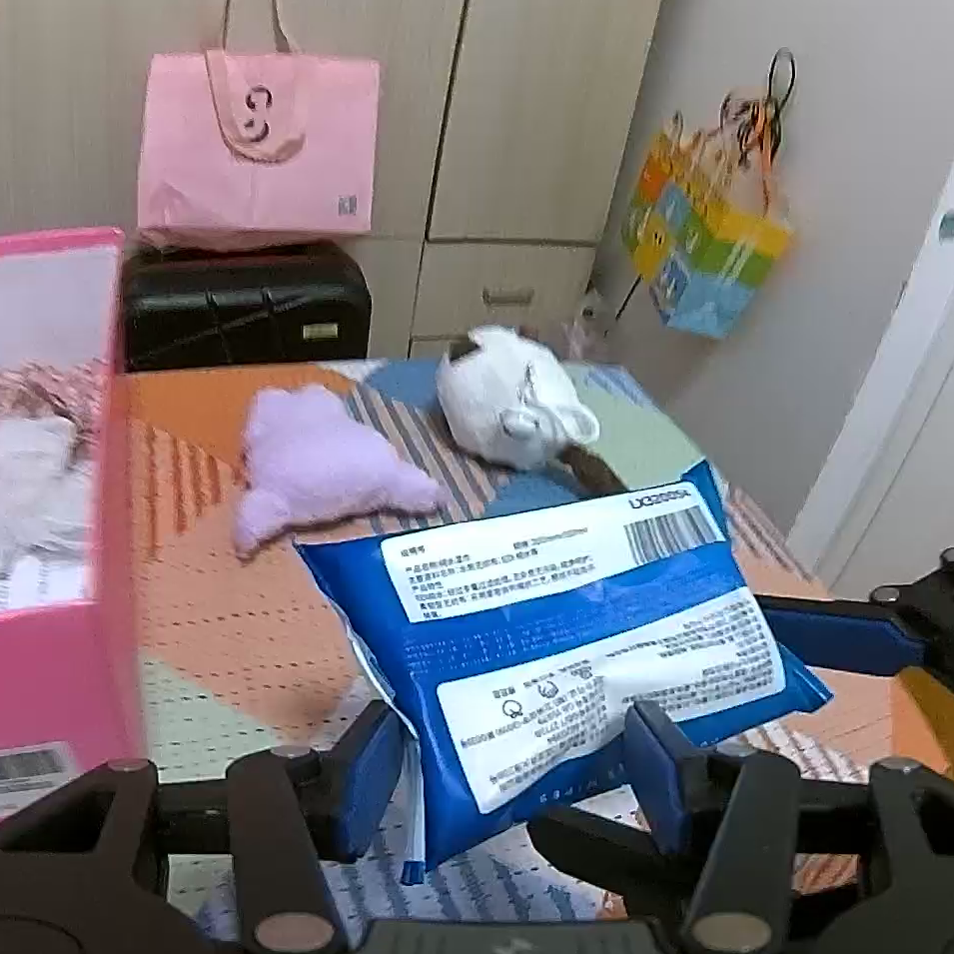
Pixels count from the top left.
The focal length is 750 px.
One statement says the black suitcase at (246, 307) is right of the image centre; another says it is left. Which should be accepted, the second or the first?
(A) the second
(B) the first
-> A
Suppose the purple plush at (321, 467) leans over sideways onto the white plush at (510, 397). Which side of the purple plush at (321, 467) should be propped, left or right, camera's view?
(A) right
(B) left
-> A
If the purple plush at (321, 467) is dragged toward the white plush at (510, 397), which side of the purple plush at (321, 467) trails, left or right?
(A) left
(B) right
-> A
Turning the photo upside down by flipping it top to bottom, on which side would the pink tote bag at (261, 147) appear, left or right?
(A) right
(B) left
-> B
